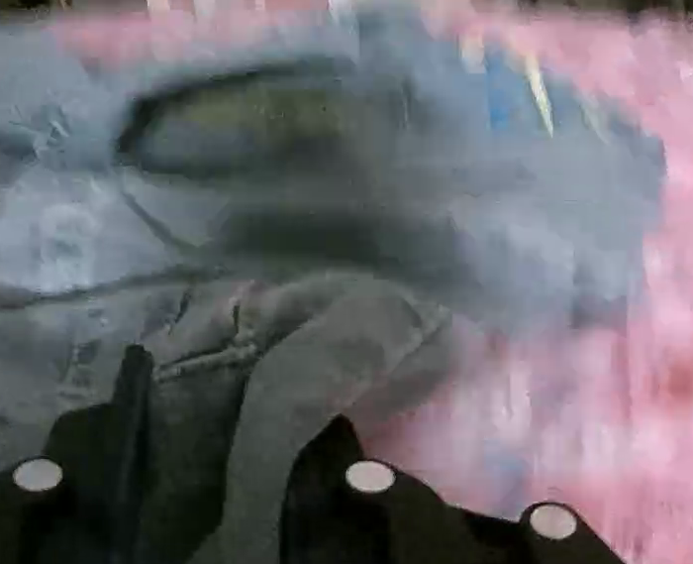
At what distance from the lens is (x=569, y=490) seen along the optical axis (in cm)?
20.7

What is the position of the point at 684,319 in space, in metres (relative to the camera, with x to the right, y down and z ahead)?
(0.159, 0.022, 0.254)

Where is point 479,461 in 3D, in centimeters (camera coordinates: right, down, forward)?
(5.1, 6.6, 21.6)

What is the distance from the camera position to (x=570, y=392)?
236mm

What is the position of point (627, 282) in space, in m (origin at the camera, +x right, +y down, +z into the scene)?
(0.125, 0.004, 0.249)

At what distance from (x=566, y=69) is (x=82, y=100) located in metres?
0.346

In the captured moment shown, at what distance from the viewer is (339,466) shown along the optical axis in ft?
0.292

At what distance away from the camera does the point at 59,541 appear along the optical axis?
2.59 inches

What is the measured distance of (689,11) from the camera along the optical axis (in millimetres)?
464

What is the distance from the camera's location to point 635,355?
0.800 feet

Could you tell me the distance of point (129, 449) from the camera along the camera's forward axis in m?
0.083

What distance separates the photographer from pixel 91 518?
7.0cm

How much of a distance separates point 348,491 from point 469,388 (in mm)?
161

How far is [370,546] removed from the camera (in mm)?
75
